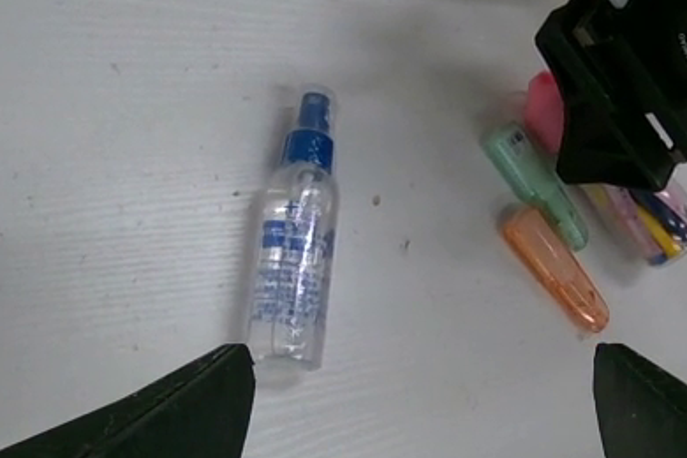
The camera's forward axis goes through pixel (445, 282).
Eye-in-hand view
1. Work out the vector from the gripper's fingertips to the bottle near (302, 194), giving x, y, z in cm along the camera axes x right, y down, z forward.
(-5.7, -5.5, 15.2)
